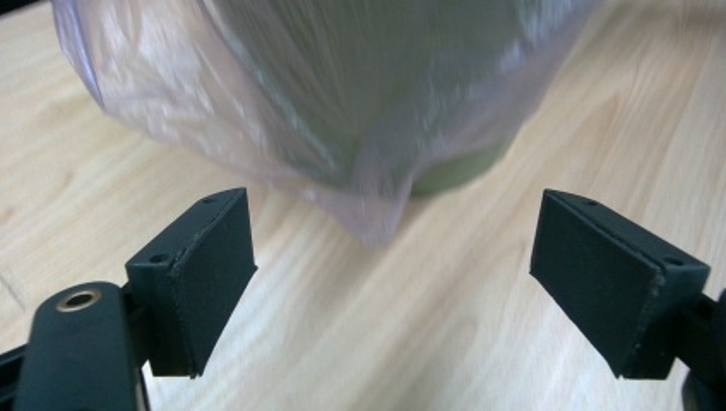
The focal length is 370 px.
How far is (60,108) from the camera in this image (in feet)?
0.839

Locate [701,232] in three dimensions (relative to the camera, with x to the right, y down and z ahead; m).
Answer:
(0.166, 0.013, 0.181)

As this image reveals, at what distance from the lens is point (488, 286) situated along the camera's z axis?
167 mm

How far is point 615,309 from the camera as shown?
0.064 m

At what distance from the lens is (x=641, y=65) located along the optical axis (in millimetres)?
266

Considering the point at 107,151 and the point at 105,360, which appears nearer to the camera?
the point at 105,360

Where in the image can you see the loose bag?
[343,120]

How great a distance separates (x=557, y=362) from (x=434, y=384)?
50 mm

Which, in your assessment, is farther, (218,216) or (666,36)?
(666,36)

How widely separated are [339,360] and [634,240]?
118 millimetres

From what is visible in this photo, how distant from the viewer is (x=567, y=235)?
7.5 centimetres

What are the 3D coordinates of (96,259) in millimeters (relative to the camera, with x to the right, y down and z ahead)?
(-131, 26, 181)

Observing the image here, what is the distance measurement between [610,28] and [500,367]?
0.974ft

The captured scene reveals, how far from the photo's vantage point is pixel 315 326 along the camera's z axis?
158mm

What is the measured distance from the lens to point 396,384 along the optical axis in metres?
0.144

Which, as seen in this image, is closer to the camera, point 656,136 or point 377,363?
point 377,363

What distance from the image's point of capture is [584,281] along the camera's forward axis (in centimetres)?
7.1
